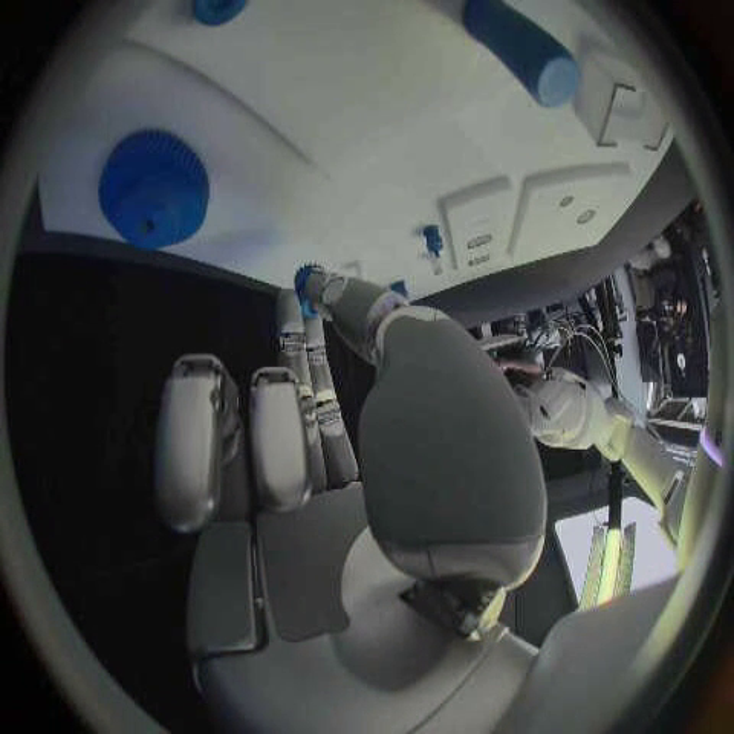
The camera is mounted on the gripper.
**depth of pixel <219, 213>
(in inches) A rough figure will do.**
4 in

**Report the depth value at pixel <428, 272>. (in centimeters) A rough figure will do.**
22 cm

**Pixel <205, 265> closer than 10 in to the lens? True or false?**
True

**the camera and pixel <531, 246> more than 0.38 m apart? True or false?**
False

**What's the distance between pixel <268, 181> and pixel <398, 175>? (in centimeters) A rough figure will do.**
7 cm

